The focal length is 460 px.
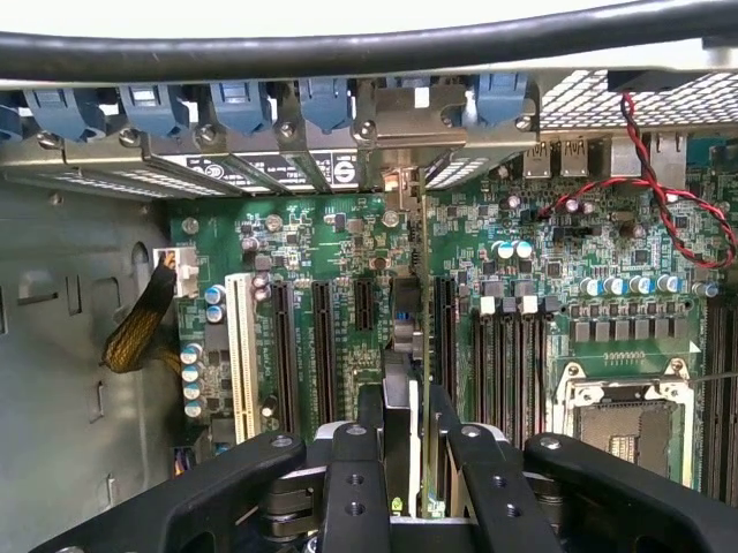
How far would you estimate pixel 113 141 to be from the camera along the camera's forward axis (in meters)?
0.114

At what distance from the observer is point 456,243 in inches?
9.06

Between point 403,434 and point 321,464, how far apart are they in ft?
0.117

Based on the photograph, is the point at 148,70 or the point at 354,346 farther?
the point at 354,346

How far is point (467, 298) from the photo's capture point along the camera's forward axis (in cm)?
23.3

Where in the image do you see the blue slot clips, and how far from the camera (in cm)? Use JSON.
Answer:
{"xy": [242, 106], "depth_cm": 10.3}

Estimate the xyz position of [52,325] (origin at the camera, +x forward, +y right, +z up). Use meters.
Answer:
(0.151, -0.106, -0.015)

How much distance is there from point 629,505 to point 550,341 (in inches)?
6.20

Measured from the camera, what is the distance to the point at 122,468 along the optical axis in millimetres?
190

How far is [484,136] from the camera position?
11.7 cm

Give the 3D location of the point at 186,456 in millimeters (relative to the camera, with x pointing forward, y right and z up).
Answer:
(212, -86, -82)

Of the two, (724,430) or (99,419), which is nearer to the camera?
(99,419)

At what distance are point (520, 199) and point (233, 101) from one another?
16.5 cm

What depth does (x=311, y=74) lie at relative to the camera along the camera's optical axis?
3.00 inches

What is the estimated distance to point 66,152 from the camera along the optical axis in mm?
115

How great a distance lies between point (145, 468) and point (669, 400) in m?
0.263

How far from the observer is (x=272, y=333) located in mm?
232

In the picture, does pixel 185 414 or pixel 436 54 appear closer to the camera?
pixel 436 54
